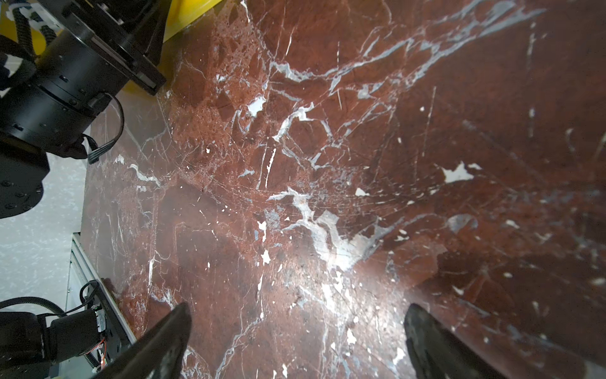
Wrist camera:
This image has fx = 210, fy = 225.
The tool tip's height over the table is 5.8 centimetres.
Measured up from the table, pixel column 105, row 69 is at 7.2 centimetres.
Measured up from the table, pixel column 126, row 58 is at 5.7 centimetres.
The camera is 13.6 centimetres above the table.
